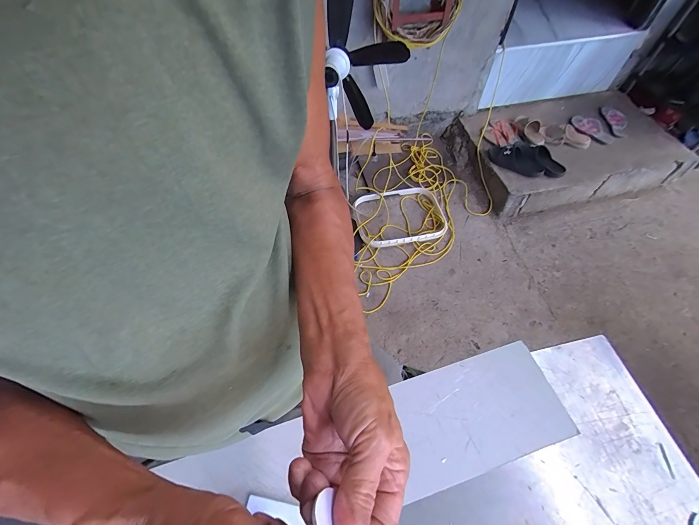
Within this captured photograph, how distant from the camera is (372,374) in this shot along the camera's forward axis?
22.6 centimetres

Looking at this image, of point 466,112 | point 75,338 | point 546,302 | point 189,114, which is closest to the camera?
point 189,114

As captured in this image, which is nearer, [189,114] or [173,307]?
[189,114]

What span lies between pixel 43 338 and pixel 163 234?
10.3cm

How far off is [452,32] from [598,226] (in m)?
1.219

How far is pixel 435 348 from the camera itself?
50.44 inches

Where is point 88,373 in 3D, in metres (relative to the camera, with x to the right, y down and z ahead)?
(-0.206, 0.087, 0.241)

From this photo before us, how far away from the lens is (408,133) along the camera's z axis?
1.713 m

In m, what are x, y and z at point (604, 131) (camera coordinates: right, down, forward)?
(1.407, -0.726, 1.686)

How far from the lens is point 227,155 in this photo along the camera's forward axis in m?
0.206

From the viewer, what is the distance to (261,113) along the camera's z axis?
0.670 feet

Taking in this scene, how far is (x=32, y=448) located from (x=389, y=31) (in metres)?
1.474

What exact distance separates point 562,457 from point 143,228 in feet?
1.827

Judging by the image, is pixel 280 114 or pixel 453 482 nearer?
pixel 280 114

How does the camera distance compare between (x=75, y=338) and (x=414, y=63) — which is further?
(x=414, y=63)

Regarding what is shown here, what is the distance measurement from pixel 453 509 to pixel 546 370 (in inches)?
9.62

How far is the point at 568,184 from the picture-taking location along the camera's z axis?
1.558 m

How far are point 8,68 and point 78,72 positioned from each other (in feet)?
0.070

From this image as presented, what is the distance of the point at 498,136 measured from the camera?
1629mm

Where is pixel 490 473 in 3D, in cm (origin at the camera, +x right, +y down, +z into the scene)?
(18.8, 28.1, 40.7)

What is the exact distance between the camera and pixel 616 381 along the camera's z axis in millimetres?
464

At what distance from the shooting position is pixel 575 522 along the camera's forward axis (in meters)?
0.382

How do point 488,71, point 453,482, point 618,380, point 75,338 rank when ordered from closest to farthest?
point 75,338
point 453,482
point 618,380
point 488,71
